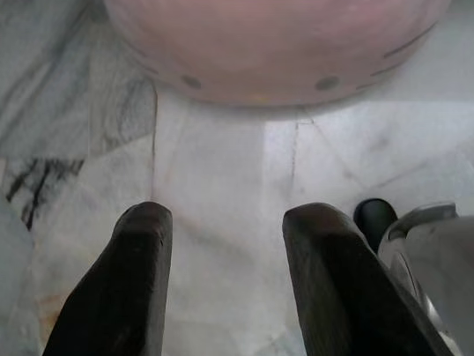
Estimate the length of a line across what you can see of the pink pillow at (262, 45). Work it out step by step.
Actual span ≈ 35.7 cm
Edge pixels: (129, 45), (418, 45)
Apparent span = 418 - 129 = 289 px
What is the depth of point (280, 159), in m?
0.611
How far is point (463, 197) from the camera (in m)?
0.552
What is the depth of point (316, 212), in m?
0.090
